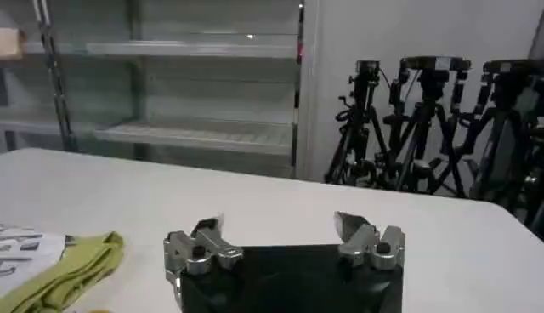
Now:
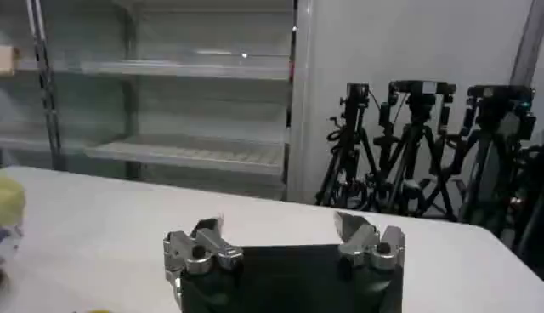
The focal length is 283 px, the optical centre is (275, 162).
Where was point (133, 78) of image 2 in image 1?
[138, 60]
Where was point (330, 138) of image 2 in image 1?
[338, 118]
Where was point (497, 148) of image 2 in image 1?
[512, 126]
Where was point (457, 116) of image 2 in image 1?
[471, 93]
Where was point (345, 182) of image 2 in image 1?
[354, 162]
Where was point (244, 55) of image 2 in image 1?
[250, 36]
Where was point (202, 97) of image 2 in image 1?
[209, 78]
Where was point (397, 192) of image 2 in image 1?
[406, 172]
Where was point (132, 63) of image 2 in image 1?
[137, 43]
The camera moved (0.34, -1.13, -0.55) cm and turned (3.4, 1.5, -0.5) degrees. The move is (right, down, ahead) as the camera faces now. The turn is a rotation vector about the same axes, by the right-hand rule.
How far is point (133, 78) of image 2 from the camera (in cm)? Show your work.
Same point in image 1: (138, 60)
Lens distortion: small
With the camera's turn undone = (138, 60) rotated by (-3.4, -1.5, 0.5) degrees = (132, 76)
Disparity in y = 76 − 78 = -2 px, too small to triangulate
Estimated depth ≈ 150.3 cm
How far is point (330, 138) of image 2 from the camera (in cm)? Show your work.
Same point in image 1: (338, 118)
Lens distortion: small
With the camera's turn undone = (338, 118) rotated by (-3.4, -1.5, 0.5) degrees = (330, 136)
Disparity in y = 136 − 138 = -2 px, too small to triangulate
Estimated depth ≈ 131.6 cm
